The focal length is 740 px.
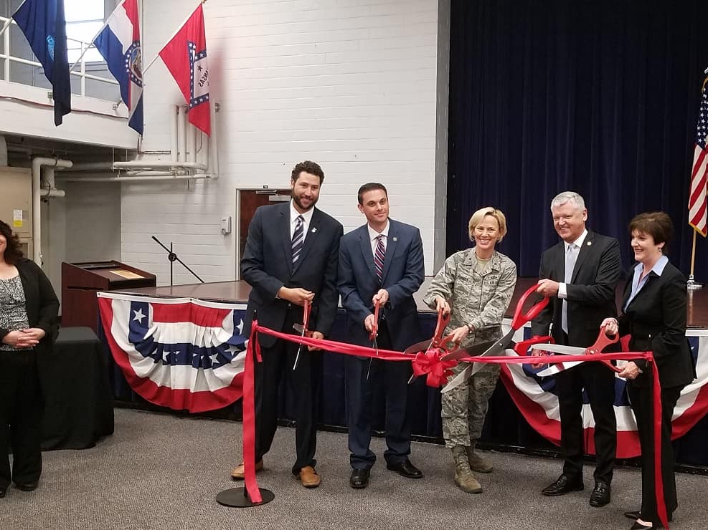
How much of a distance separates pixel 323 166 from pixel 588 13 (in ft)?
9.85

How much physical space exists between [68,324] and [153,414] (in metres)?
1.66

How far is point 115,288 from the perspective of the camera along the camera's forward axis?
5.78 meters

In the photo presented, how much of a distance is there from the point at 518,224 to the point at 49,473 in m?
5.19

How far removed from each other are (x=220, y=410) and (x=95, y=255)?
4977 millimetres

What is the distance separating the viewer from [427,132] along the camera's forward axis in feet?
23.6

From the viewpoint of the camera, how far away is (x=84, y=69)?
8.02 meters

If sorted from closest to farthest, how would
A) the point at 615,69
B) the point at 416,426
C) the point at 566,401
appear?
the point at 566,401, the point at 416,426, the point at 615,69

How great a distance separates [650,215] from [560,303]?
0.61 metres

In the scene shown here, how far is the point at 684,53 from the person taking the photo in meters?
6.92

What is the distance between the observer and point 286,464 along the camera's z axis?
3.87 m

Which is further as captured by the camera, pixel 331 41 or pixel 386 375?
pixel 331 41

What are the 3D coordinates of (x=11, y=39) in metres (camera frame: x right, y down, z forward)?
(-4.17, -2.75, 9.15)

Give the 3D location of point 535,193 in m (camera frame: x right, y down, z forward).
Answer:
(1.83, -0.73, 7.46)

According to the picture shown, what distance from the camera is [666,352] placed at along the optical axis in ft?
9.28

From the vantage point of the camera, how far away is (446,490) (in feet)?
11.3

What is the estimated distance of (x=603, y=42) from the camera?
7.13m

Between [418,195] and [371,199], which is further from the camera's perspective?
[418,195]

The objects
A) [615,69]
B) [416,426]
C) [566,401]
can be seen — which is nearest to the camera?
[566,401]

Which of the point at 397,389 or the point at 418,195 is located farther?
the point at 418,195

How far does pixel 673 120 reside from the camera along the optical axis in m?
7.05

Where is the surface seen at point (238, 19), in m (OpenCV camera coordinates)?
(-1.23, -2.63, 7.98)

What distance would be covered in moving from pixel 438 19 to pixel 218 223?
10.4 feet
